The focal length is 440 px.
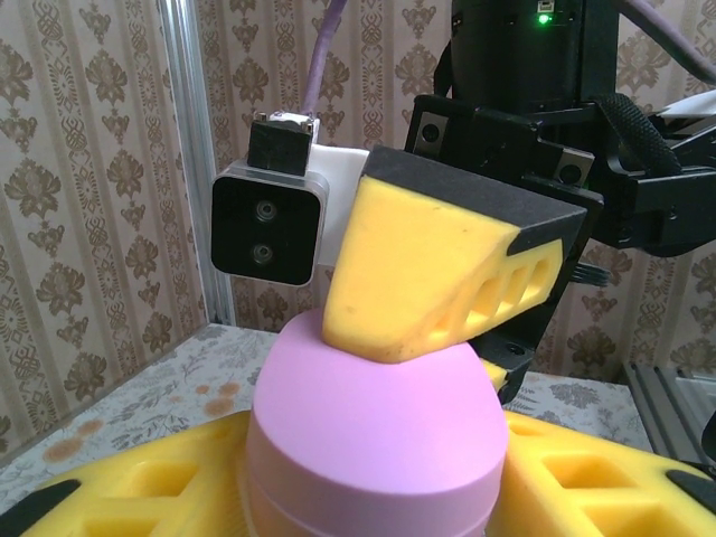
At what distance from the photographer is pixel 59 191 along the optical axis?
573 millimetres

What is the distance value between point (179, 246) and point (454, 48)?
70.3cm

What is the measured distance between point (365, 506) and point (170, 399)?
0.64 m

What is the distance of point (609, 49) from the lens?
0.626ft

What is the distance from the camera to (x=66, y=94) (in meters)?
0.57

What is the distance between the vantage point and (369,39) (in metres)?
0.64

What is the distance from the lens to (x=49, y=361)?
57.8cm

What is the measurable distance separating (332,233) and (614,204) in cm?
13.3

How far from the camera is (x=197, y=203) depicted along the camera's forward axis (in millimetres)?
805

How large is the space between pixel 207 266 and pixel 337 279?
81.9cm

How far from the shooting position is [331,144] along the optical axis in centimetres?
71.2

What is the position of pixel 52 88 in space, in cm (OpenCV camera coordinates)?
(-39.5, -23.0, 55.0)

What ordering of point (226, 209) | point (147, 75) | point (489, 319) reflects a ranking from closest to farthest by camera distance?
point (489, 319) < point (226, 209) < point (147, 75)

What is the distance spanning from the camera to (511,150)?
0.14 metres

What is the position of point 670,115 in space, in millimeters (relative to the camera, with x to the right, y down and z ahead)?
(166, -82, 232)

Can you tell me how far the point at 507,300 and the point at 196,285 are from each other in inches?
32.43

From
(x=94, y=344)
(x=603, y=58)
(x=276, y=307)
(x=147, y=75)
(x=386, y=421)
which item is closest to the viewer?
(x=386, y=421)

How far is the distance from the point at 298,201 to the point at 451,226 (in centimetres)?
8.9

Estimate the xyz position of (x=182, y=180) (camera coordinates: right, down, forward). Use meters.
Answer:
(-0.323, -0.160, 0.783)

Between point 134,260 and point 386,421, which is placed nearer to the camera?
point 386,421

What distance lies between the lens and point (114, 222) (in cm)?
65.7

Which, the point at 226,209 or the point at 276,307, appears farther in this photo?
the point at 276,307

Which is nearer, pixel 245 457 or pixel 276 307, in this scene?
pixel 245 457
